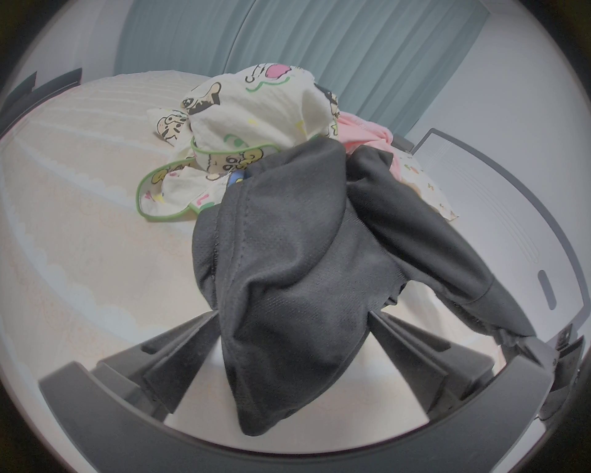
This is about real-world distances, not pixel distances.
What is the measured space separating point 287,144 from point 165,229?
0.11m

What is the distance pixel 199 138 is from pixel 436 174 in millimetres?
1203

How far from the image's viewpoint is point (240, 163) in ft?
0.39

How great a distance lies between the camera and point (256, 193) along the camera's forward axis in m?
0.09

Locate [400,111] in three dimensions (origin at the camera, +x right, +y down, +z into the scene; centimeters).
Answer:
(95.7, -113.7, 104.8)

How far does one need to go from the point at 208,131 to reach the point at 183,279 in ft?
0.34

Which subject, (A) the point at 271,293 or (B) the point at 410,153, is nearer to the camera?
(A) the point at 271,293

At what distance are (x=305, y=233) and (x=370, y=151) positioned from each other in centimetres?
14.8

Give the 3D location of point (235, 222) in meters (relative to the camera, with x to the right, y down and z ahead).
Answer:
(-0.030, -0.007, 0.078)

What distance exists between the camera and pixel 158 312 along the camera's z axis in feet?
0.21

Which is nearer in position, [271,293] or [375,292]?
[271,293]

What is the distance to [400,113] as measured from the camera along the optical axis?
106.2 centimetres

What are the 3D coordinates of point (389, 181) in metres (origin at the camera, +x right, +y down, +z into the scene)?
(0.089, -0.051, 0.133)

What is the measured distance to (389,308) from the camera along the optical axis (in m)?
0.14

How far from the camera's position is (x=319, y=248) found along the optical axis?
0.09 m

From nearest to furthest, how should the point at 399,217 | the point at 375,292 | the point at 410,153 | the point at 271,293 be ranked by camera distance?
the point at 271,293 < the point at 375,292 < the point at 399,217 < the point at 410,153

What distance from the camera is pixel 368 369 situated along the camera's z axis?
0.09 m

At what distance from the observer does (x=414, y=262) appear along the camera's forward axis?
4.71 inches

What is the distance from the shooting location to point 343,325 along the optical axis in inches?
3.23

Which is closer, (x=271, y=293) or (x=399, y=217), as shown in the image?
(x=271, y=293)

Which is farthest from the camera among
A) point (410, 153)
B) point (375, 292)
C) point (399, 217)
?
point (410, 153)

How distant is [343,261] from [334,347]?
5.2cm

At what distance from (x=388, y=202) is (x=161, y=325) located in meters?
0.18
